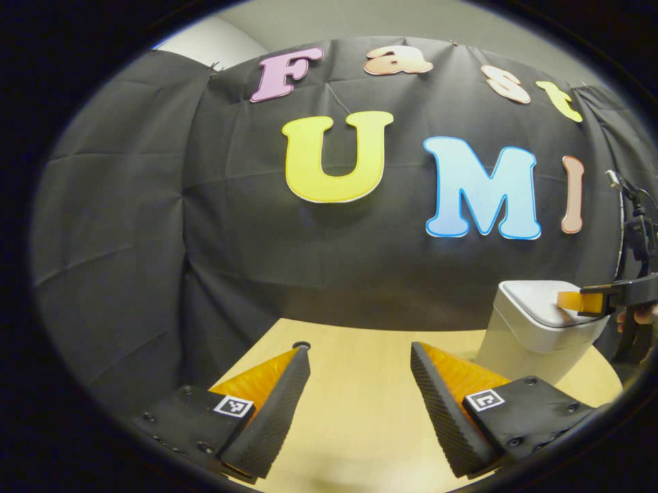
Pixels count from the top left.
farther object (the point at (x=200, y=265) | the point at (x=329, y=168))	the point at (x=200, y=265)
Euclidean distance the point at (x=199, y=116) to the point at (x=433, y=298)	125.5 cm
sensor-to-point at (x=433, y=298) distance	59.8 cm
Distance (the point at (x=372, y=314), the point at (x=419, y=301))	15.7 cm
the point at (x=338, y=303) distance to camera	67.6 cm
